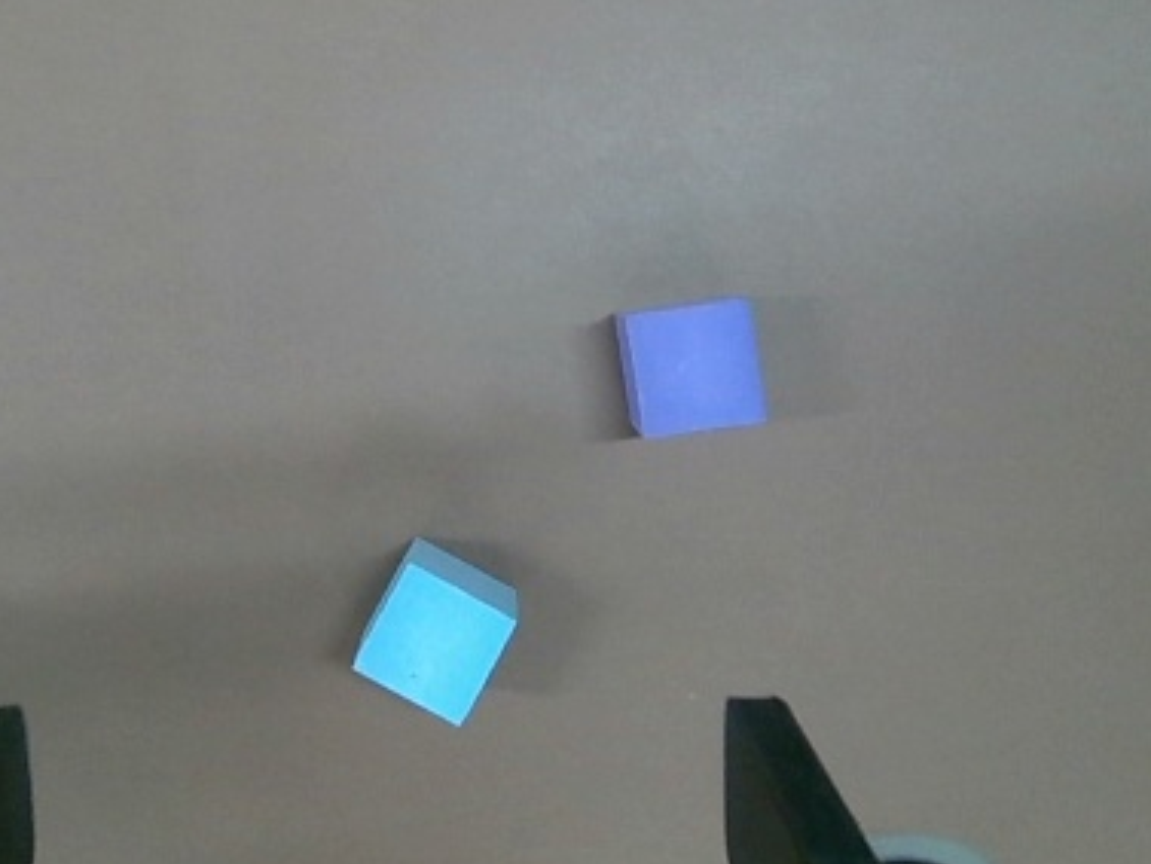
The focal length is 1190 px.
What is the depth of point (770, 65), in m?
0.617
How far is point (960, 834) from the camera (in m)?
0.617
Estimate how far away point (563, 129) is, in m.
0.621
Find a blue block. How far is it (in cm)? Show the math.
Pixel: (444, 621)
Opposite edges: (383, 602), (496, 663)
Apparent size = sqrt((496 - 383)**2 + (663 - 602)**2) = 128 px
Physical size ~ 6.1 cm
Distance = focal length * physical size / apparent size = 1190 * 6.1 / 128 = 56.7 cm
